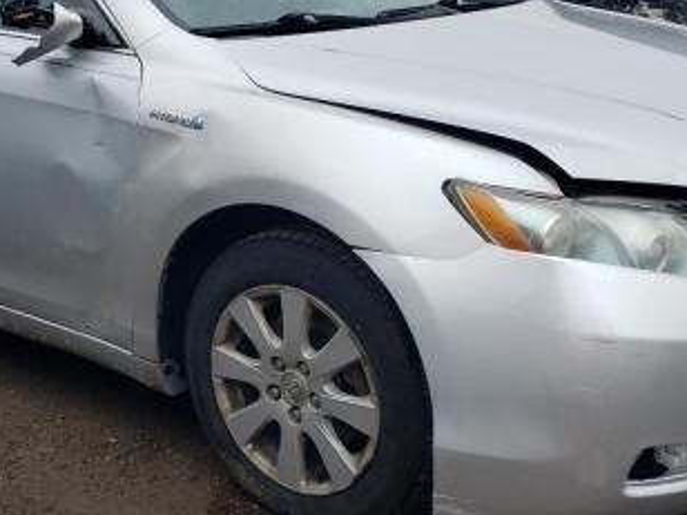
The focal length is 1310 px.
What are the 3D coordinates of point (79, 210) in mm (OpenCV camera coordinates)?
(-689, -122, 3368)

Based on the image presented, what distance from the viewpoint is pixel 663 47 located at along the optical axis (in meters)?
3.55

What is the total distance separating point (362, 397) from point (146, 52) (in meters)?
1.04

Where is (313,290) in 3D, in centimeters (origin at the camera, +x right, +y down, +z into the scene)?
(-7, 7, 293)

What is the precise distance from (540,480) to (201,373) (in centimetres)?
94

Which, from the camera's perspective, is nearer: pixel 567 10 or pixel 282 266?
pixel 282 266

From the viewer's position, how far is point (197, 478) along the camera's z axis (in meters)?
3.46

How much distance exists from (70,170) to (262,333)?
0.72 meters

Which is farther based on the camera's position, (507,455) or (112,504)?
(112,504)

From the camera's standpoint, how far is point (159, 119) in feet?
10.4

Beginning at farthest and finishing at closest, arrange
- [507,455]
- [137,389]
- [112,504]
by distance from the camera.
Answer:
[137,389]
[112,504]
[507,455]

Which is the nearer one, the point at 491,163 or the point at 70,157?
the point at 491,163

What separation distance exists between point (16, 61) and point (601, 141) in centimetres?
157

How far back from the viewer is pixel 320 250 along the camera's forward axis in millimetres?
2923

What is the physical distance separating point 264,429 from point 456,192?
0.83 meters

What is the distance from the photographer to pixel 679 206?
2.71 m

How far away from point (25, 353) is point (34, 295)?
78cm

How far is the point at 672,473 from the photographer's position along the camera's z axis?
107 inches

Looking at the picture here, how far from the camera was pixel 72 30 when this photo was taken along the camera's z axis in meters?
3.27

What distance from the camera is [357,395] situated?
9.70 ft

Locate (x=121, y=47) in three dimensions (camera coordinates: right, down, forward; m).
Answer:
(-0.57, -0.54, 3.32)

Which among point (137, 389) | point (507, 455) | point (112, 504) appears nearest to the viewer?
point (507, 455)

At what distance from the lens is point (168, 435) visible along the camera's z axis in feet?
12.2
